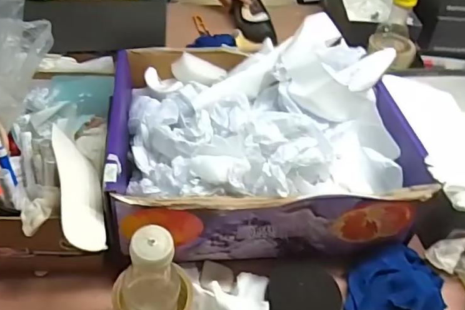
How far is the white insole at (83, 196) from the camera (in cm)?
55.4
